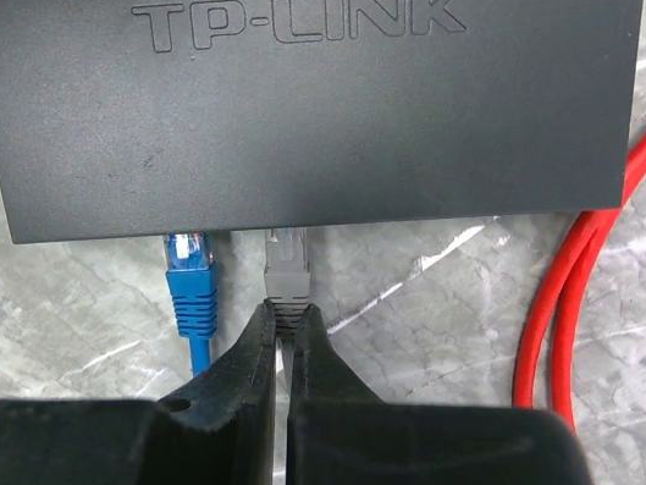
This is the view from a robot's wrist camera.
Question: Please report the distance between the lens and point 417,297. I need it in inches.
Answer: Point 417,297 sits about 6.1 in away.

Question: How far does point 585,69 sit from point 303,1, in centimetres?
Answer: ~6.8 cm

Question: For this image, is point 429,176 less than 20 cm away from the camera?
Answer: Yes

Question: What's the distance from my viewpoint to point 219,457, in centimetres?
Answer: The depth is 4.7 cm.

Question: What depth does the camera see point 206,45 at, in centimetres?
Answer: Close to 11.3 cm.

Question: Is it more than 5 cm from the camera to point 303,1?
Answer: Yes

